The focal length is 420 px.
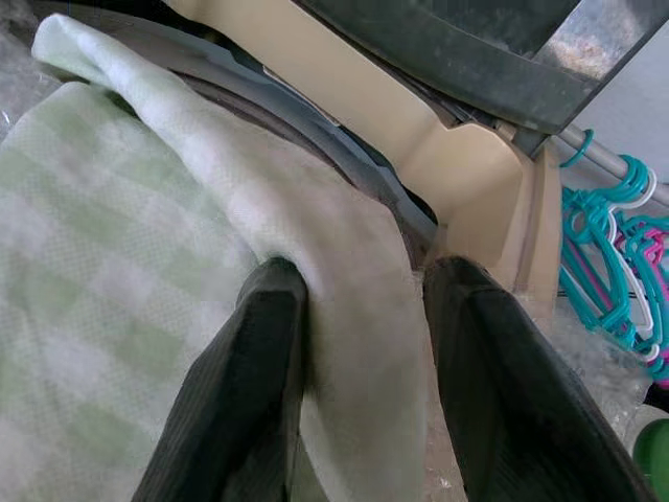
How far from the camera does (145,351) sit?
9.6cm

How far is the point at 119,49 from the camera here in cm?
12.2

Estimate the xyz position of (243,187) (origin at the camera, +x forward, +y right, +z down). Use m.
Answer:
(0.090, -0.020, -0.013)

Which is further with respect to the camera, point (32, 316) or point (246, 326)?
point (32, 316)

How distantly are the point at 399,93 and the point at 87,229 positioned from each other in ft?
1.071

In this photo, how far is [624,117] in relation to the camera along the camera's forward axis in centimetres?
46.1

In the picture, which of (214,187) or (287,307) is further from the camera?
(214,187)

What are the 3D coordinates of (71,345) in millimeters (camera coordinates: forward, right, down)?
(94, -59, 22)

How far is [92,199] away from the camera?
0.110 m

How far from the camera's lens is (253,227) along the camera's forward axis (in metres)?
0.087

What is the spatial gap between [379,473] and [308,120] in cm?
40.7

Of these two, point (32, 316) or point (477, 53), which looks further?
point (477, 53)

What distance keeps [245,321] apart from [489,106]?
35.4cm

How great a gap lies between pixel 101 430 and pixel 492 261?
9.20 inches

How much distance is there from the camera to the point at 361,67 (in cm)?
38.2

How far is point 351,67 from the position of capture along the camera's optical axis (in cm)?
38.6

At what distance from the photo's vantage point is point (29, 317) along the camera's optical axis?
0.314 feet

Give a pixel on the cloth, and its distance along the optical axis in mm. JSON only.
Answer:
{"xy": [127, 208], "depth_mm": 110}
